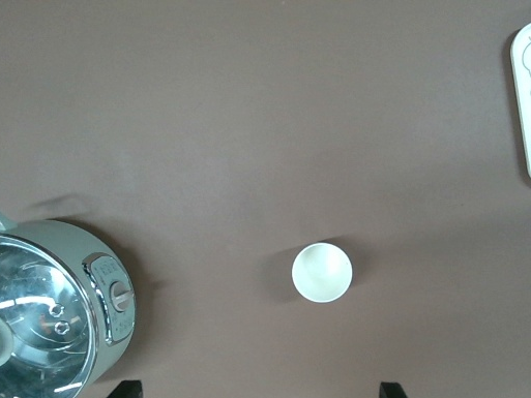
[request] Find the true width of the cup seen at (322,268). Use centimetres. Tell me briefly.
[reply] Approximately 7.6 centimeters.
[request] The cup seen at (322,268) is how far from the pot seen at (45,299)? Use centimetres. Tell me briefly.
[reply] Around 37.6 centimeters, point to point.
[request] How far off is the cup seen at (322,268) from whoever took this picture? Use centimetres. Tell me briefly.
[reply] 52.3 centimeters, roughly.
